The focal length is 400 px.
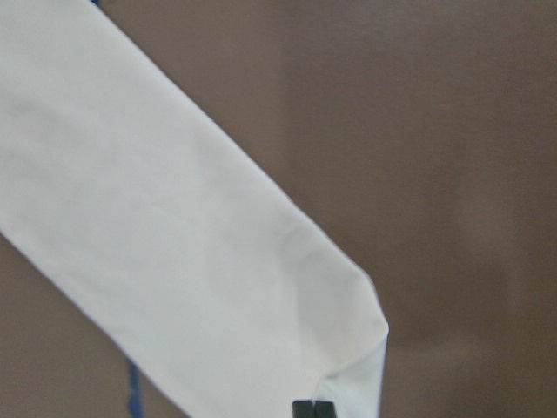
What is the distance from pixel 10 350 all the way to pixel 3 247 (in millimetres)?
69

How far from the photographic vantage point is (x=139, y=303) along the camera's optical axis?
0.751 feet

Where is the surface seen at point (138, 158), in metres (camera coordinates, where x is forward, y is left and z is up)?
(0.220, 0.077, 0.027)

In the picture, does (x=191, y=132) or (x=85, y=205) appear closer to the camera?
(x=191, y=132)

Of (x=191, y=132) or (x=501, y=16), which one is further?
(x=191, y=132)

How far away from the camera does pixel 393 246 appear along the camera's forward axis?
18.3cm

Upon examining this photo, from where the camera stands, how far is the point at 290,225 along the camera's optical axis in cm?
19.7

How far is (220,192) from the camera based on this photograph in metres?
0.206

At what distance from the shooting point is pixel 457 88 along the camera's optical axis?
17.0 centimetres

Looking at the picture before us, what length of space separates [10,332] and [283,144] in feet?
0.721

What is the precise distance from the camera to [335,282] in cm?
19.3

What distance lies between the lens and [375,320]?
0.186m

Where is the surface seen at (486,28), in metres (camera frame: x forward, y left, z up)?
(0.165, -0.085, 0.074)

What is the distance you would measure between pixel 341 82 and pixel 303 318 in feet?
0.376

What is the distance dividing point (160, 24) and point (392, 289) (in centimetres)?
17.6

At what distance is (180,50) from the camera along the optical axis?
206 millimetres

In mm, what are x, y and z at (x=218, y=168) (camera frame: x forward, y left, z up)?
(206, 31, 20)

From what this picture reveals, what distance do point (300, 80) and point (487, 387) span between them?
16.1 cm

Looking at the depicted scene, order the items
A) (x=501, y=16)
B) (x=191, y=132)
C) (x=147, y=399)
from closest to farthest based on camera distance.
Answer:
(x=501, y=16)
(x=191, y=132)
(x=147, y=399)

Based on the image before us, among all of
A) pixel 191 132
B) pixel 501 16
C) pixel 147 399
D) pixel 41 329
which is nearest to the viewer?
pixel 501 16

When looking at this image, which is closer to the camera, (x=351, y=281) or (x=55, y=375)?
(x=351, y=281)

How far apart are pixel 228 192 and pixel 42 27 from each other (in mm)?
147

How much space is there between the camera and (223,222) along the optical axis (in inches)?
8.17
